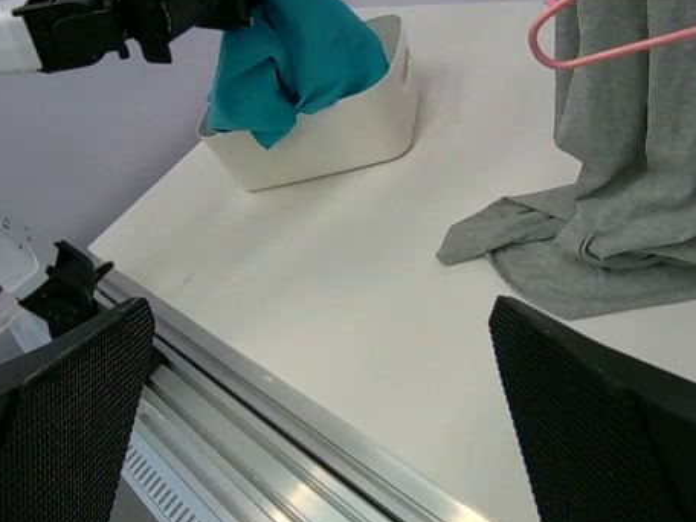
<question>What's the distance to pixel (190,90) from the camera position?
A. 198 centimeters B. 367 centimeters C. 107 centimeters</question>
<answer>C. 107 centimeters</answer>
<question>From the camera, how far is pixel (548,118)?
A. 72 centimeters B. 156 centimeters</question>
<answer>A. 72 centimeters</answer>
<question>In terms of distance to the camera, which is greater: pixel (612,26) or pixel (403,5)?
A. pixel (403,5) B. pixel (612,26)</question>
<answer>A. pixel (403,5)</answer>
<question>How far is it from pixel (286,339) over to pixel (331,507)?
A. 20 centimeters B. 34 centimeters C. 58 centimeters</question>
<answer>A. 20 centimeters</answer>
